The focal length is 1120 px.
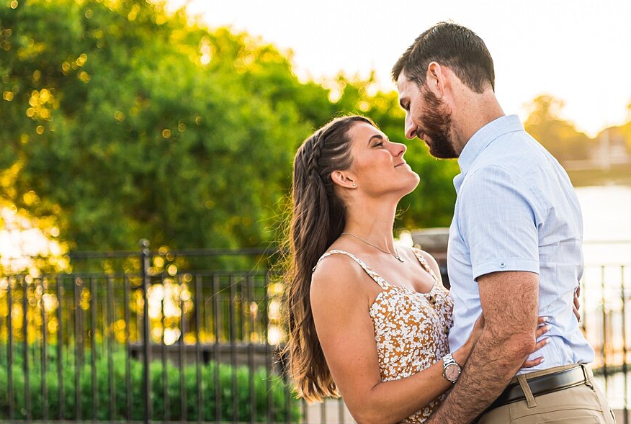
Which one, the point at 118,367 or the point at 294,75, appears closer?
the point at 118,367

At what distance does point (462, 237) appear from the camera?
2633 millimetres

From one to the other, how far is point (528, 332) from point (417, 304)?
1.24ft

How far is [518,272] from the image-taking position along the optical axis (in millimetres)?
2497

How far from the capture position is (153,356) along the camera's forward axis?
13.9 metres

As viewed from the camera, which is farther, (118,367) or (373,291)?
(118,367)

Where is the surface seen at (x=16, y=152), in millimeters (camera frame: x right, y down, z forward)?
(-5821, -1169, 21994)

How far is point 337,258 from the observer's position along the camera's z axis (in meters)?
2.79

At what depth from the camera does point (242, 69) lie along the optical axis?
35.8 metres

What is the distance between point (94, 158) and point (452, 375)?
20.4m

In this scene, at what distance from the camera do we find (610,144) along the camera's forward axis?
2117 cm

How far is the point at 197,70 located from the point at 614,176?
9.89 metres

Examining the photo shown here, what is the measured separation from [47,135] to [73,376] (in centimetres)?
1131

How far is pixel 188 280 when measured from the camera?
20.1 m

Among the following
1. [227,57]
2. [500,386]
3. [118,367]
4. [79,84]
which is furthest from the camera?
[227,57]

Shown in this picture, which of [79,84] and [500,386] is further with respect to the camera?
[79,84]

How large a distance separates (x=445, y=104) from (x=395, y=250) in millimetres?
579

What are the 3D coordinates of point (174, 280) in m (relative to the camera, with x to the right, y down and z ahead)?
(-1.57, 0.76, 12.60)

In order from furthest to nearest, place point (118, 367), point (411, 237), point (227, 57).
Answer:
point (227, 57) > point (118, 367) > point (411, 237)

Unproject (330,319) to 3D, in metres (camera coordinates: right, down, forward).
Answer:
(0.04, 0.26, 2.74)

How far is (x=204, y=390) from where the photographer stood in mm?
10549

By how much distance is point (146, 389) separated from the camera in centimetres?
886

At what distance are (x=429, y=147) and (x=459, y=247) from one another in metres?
0.35
